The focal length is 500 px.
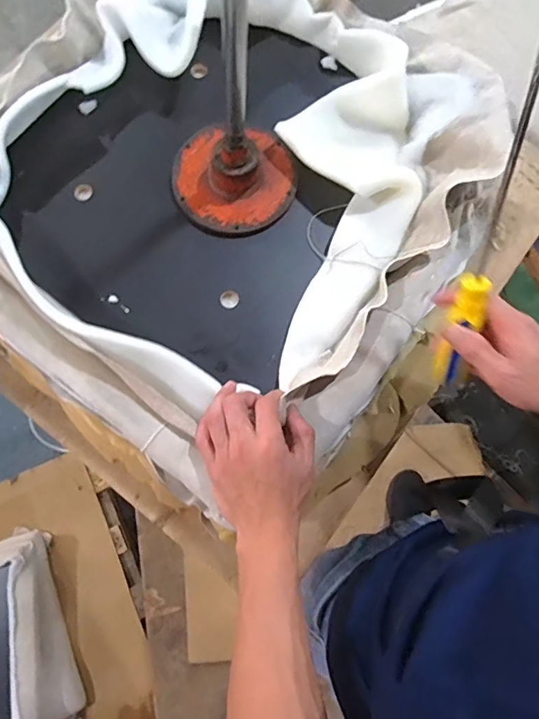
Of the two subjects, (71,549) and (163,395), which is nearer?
(163,395)

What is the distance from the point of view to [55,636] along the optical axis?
1314 millimetres

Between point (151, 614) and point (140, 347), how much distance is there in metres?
0.964

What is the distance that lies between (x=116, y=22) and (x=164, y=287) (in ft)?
1.044

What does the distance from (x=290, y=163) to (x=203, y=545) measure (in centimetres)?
45.3

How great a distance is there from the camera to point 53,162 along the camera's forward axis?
1.920 ft

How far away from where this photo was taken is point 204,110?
1.989 ft

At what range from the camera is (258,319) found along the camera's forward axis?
55.7 cm

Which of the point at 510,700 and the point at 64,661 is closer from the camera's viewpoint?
the point at 510,700

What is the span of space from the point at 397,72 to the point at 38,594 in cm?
143.1

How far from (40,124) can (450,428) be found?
1231mm

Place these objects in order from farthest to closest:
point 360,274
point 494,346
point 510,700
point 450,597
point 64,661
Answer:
point 64,661 → point 360,274 → point 494,346 → point 450,597 → point 510,700

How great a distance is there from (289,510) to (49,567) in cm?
119.0

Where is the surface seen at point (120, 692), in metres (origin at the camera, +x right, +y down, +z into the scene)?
(-0.395, 0.873, 1.315)

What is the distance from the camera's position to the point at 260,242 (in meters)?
0.583

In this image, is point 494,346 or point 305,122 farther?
point 305,122

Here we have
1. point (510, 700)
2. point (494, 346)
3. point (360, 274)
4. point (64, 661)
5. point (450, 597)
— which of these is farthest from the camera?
point (64, 661)

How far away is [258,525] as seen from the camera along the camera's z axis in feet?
1.456

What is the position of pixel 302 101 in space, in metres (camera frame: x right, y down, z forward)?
(0.040, -0.329, 0.631)

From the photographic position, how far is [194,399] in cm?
49.9

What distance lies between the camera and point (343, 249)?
1.861 feet

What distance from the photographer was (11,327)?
0.519 metres

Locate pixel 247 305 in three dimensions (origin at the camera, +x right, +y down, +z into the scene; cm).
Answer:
(-2.6, -6.2, 56.2)
